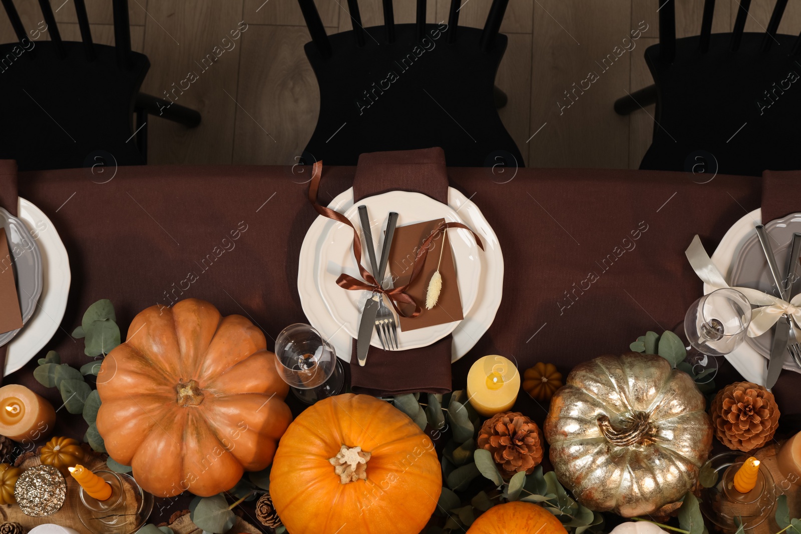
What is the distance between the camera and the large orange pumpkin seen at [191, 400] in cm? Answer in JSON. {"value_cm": 97.1}
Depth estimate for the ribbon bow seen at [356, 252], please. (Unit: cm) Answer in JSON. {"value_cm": 107.1}
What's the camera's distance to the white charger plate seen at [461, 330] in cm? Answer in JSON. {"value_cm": 109.1}
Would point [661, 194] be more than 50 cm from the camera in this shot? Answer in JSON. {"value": true}
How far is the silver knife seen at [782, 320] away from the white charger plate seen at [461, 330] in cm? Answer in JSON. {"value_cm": 43.6}
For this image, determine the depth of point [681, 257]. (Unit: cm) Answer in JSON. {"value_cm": 114.3}
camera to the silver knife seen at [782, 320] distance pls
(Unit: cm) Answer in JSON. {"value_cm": 105.7}
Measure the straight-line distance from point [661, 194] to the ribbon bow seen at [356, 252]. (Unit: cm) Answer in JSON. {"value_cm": 46.5}
